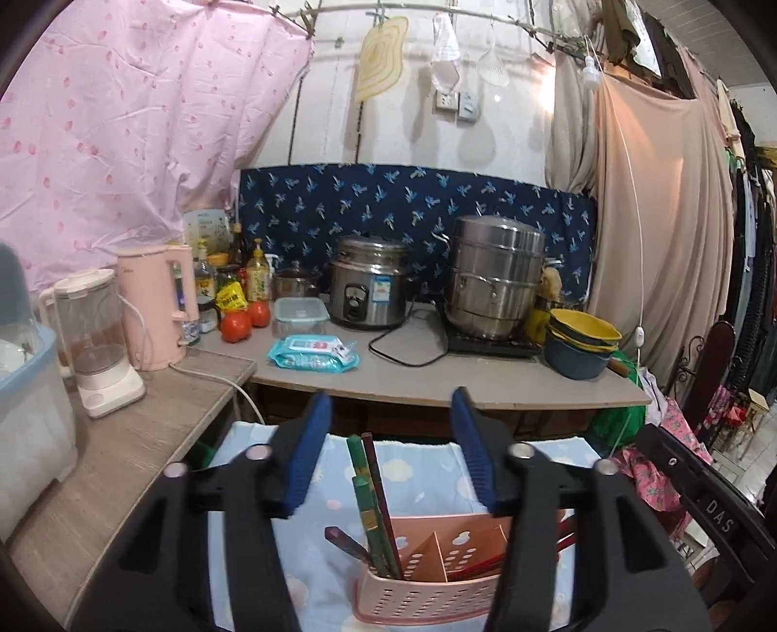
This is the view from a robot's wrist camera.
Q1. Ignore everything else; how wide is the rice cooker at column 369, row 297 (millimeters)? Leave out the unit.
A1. 221

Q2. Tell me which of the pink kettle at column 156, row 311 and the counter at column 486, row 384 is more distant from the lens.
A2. counter

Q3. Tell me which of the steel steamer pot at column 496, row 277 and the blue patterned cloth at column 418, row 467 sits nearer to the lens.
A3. blue patterned cloth

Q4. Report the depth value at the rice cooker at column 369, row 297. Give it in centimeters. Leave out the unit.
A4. 84

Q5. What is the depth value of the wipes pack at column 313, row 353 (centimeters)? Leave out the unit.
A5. 64

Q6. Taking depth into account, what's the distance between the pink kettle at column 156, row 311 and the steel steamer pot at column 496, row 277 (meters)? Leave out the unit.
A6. 0.79

